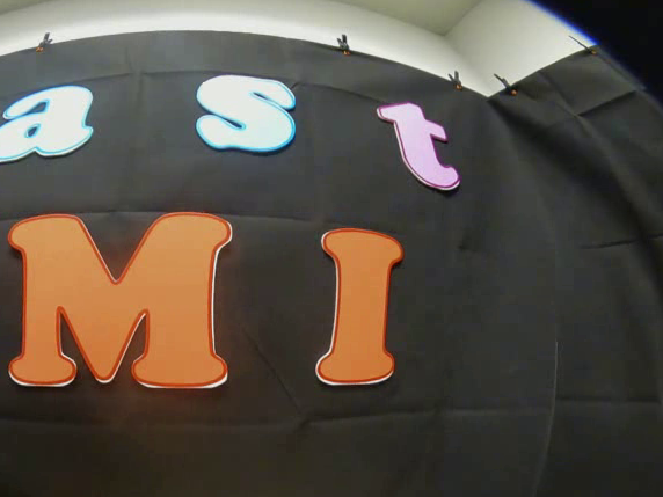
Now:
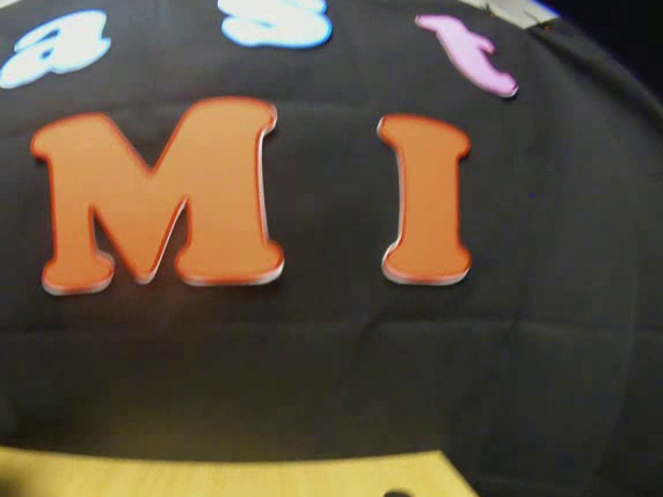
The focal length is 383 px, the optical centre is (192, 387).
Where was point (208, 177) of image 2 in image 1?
[166, 291]
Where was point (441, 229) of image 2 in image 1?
[369, 336]
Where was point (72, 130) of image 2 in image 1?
[47, 228]
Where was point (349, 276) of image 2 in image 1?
[286, 380]
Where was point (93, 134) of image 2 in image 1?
[66, 236]
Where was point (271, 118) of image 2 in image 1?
[227, 235]
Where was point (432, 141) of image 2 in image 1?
[369, 252]
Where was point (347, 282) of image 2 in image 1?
[284, 385]
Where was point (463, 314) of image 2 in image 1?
[389, 408]
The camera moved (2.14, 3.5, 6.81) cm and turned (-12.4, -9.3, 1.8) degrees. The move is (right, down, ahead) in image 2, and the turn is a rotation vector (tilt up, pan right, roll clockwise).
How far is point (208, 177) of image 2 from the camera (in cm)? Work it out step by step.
In image 1: (166, 291)
Lens distortion: too large to triangulate
Estimated depth: about 46.4 cm
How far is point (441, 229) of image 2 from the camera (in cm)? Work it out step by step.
In image 1: (369, 336)
Lens distortion: too large to triangulate
Estimated depth: about 46.4 cm
